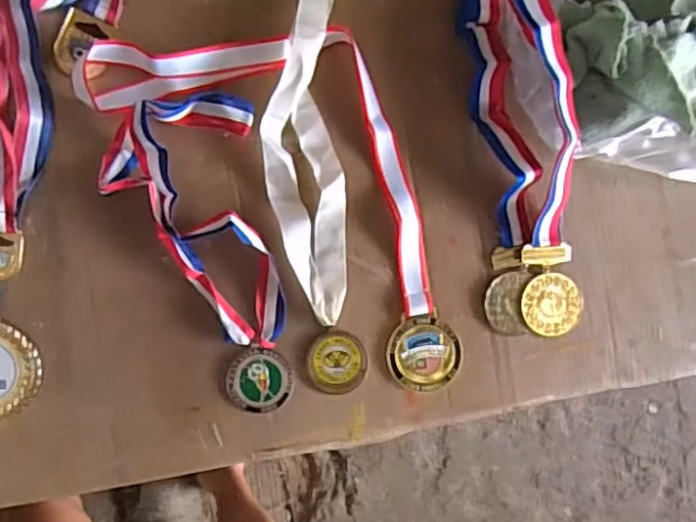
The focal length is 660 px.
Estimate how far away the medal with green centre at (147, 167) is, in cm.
48.3
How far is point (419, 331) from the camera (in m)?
0.490
